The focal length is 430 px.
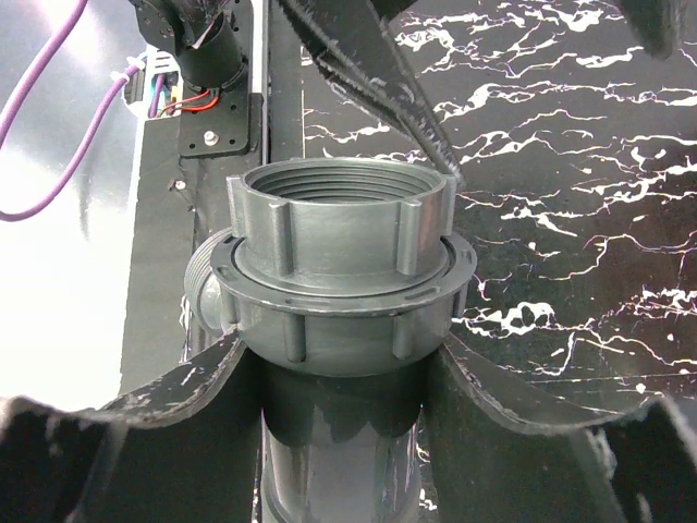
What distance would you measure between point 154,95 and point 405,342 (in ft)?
1.519

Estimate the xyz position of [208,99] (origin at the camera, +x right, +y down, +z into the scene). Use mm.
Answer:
(-145, -167, 425)

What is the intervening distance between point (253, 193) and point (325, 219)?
0.060 feet

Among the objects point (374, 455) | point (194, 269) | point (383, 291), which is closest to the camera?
point (383, 291)

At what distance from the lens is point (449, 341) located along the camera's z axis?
114 mm

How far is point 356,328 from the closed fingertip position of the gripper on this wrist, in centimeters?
5.9

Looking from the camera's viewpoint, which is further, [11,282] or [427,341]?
[11,282]

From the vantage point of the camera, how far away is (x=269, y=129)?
428mm

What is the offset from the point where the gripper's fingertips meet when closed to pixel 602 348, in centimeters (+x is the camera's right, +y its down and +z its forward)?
(19.9, 4.5, 18.5)

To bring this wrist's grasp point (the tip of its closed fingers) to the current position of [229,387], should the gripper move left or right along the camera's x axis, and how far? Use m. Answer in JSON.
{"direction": "left", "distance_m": 0.025}

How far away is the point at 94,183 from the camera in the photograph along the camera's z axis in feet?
1.382

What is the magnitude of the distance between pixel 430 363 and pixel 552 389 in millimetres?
257

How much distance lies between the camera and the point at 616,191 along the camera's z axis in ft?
1.220

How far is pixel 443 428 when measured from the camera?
0.364 feet

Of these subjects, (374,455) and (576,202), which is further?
(576,202)

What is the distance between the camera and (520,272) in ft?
1.174

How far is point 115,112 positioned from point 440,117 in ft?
1.105

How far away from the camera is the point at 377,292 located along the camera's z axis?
0.090 meters

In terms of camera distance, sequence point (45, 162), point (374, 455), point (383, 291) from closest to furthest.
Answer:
point (383, 291)
point (374, 455)
point (45, 162)

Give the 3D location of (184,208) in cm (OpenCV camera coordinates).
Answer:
(-15.8, -5.4, 40.0)

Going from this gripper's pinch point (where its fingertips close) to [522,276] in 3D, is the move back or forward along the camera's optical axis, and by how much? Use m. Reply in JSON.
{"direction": "forward", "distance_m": 0.208}

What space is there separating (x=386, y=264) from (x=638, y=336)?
0.332m

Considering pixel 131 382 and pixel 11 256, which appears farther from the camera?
pixel 11 256

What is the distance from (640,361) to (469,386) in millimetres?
318

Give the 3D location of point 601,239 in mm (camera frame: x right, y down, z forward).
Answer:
(212, -23, 360)

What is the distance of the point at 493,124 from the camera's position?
1.319ft

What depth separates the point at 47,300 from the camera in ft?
1.270
